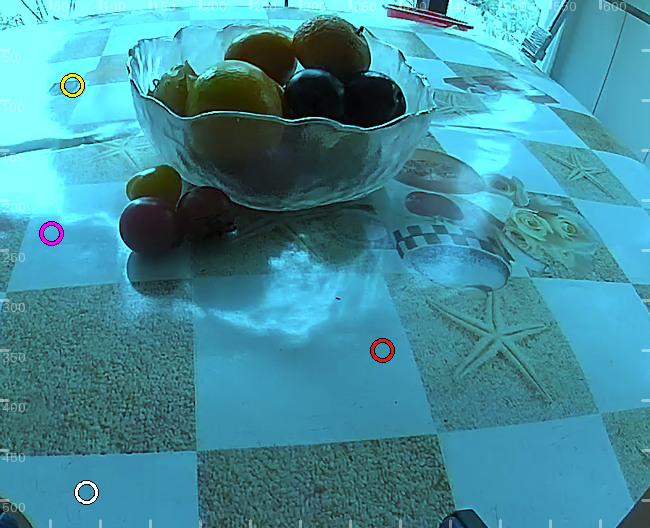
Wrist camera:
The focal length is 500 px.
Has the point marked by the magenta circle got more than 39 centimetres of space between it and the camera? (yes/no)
No.
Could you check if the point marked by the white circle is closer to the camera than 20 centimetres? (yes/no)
Yes.
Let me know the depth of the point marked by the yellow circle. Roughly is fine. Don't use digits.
Twenty-eight centimetres.
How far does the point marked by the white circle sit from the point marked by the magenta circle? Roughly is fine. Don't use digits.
Eleven centimetres.
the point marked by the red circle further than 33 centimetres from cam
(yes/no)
No.
